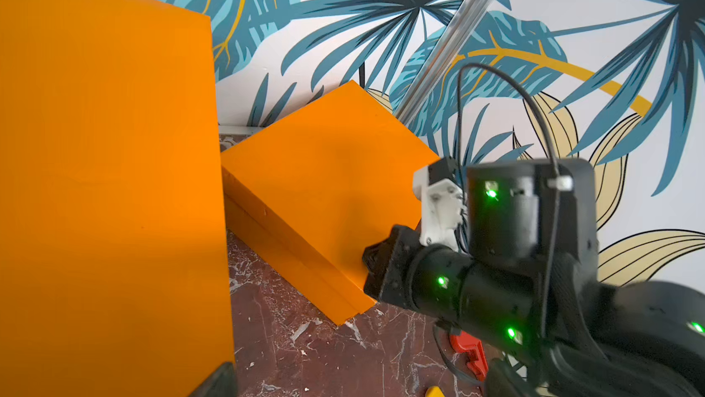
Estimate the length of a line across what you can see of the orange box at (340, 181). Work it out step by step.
Real size ~ 33.9 cm
Edges: (268, 262), (396, 119)
Size in the image = sqrt((396 - 268)**2 + (262 - 119)**2) = 192 px
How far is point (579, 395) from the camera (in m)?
0.14
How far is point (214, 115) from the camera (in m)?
0.21
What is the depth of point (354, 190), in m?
0.40
